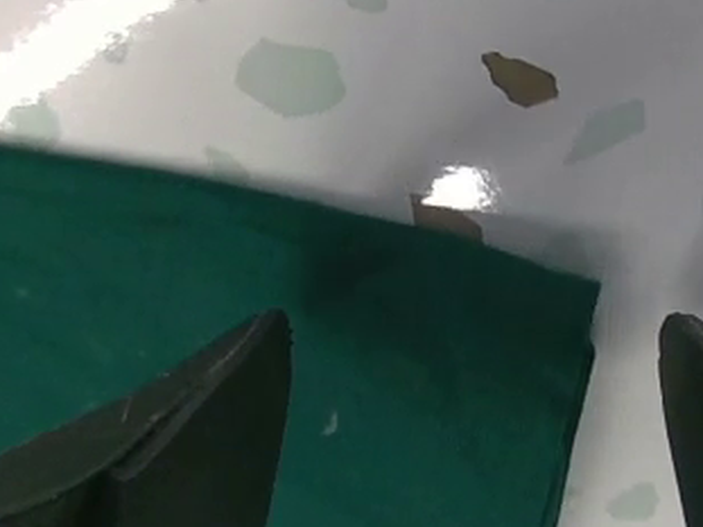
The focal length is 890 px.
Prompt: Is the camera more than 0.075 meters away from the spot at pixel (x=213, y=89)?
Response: yes

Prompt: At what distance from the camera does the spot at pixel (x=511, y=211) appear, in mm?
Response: about 148 millimeters

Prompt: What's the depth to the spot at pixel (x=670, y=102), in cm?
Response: about 13.1 centimeters

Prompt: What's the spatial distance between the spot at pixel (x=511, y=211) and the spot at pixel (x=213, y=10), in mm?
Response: about 58 millimeters

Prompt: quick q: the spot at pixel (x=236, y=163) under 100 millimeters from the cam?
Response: no

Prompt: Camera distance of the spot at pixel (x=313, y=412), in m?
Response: about 0.183 meters

